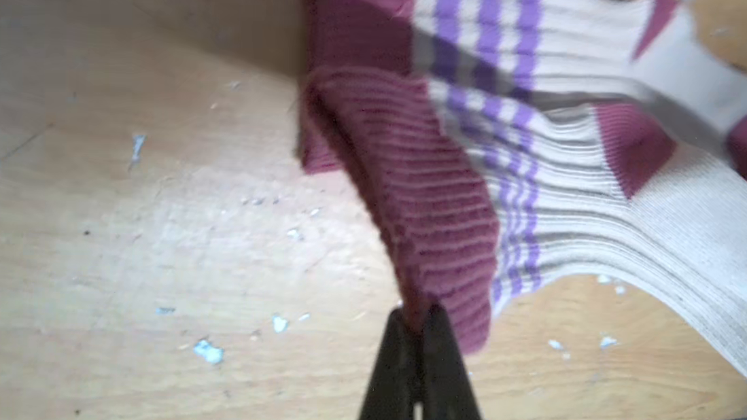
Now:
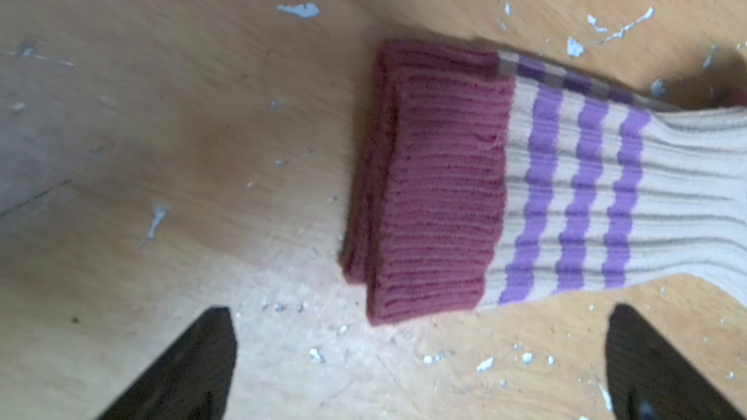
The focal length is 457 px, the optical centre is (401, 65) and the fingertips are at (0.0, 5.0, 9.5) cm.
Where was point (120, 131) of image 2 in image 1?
[88, 76]
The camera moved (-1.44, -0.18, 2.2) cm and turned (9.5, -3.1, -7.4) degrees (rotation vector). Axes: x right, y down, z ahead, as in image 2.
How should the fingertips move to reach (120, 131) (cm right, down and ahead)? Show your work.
Same point in image 1: (88, 76)
Lens distortion: small, but non-square pixels can throw off triangulation
Depth ≈ 12.0 cm
Right of the camera = (x - centre x) * depth / focal length = (120 - 401) * 12.0 / 457 = -7.4 cm
Down from the camera = (y - centre y) * depth / focal length = (131 - 65) * 12.0 / 457 = 1.7 cm
From the fingertips = (right, down, depth) - fingertips = (-7.4, 1.7, 12.0) - (0.0, 5.0, 9.5) = (-7.4, -3.3, 2.5) cm
Would the fingertips close on that exact spot? no
